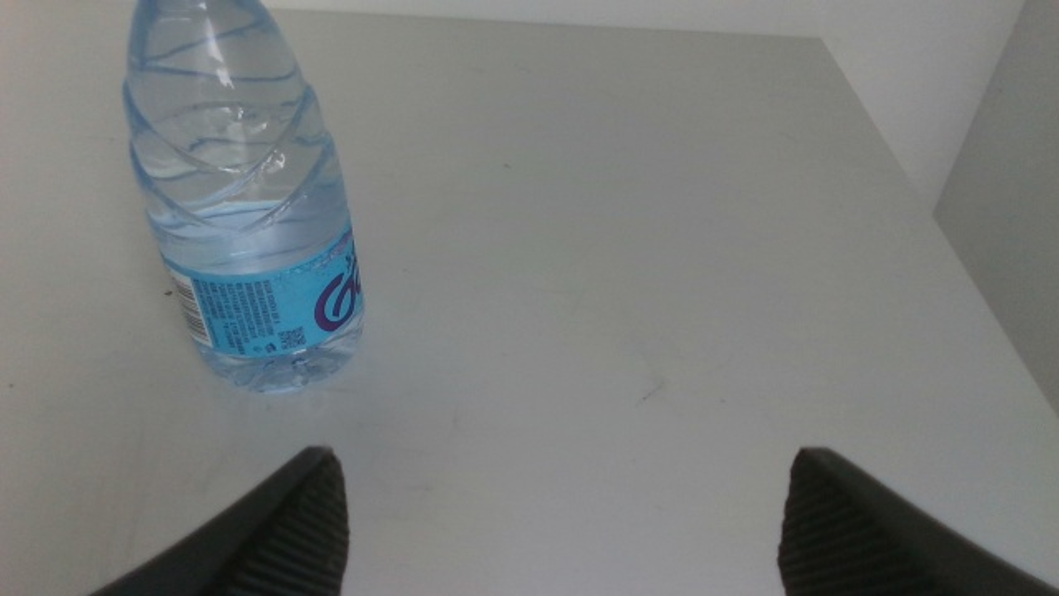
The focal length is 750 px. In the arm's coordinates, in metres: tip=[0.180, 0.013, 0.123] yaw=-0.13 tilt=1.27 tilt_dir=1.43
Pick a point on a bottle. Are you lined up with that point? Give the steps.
Bottle: at (237, 171)
Spot straight below the gripper: below the image
Offset right in the image: about -0.095 m
Offset up in the image: about 0.126 m
Image right, in the arm's axes = (cos(yaw), sin(yaw)) = (cos(-0.13), sin(-0.13)) = (0.992, -0.130)
Image up, in the arm's axes = (-sin(yaw), cos(yaw)) = (0.130, 0.992)
Move = offset right * image right + offset up * image up = -0.095 * (0.992, -0.130) + 0.126 * (0.130, 0.992) = (-0.078, 0.137) m
Goal = tip + move = (0.180, 0.013) + (-0.078, 0.137) = (0.102, 0.150) m
Length of the move = sqrt((-0.078)^2 + 0.137^2) = 0.158 m
Lined up (within 0.02 m)? 0.158 >= 0.02, so no
